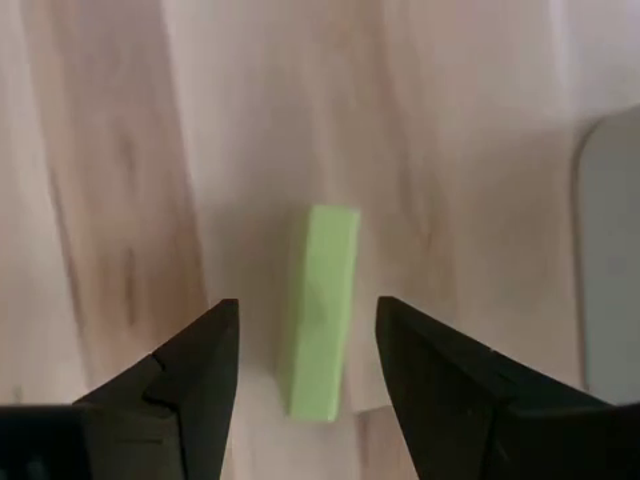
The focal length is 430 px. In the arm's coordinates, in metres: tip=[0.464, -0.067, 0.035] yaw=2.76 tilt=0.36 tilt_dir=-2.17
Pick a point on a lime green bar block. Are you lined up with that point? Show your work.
Lime green bar block: pixel (320, 310)
Where the gripper would land: (305, 307)
Error right in the picture ≈ 0.005 m
Error up in the picture ≈ -0.001 m
Picture right, in the arm's axes = (cos(yaw), sin(yaw)) = (cos(2.76), sin(2.76)) = (-0.928, 0.372)
Picture up, in the arm's axes = (-sin(yaw), cos(yaw)) = (-0.372, -0.928)
Move = error right × picture right + error up × picture up = 0.005 × (-0.928, 0.372) + (-0.001) × (-0.372, -0.928) = (-0.004, 0.003) m
New position = tip + move = (0.464, -0.067) + (-0.004, 0.003) = (0.460, -0.064) m
Length of the move = √((-0.004)² + 0.003²) = 0.005 m
Lined up (within 0.02 m)? 0.005 < 0.02, so yes
